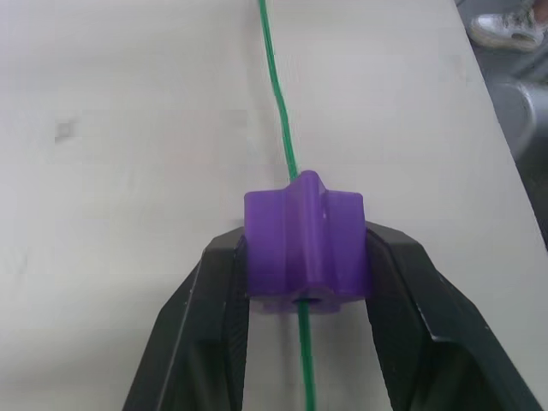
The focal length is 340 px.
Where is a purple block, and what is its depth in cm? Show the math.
Location: (305, 229)
Endpoints: (247, 244), (365, 239)
Apparent size = √((365 - 247)² + (244 - 239)²) = 118 px
Actual size ≈ 2.9 cm
Distance from the camera = focal length × actual size / apparent size = 340 × 2.9 / 118 = 8.4 cm
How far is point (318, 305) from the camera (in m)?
0.089
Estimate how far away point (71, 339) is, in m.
0.088
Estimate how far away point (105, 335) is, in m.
0.089
